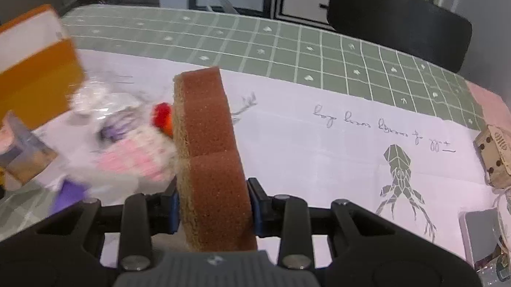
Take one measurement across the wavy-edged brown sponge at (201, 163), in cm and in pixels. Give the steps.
True size ≈ 2.7 cm
Endpoints: (177, 168), (239, 157)
Size in pixels = √((239 − 177)² + (168 − 157)²) = 63 px
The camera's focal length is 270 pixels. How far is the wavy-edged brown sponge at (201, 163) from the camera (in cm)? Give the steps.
Depth = focal length × true size / size in pixels = 270 × 2.7 / 63 = 11.6 cm
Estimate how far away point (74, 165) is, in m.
0.320
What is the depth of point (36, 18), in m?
0.433
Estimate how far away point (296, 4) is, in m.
1.813
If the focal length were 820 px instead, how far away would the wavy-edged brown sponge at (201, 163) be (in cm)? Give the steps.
Depth = focal length × true size / size in pixels = 820 × 2.7 / 63 = 35.1 cm
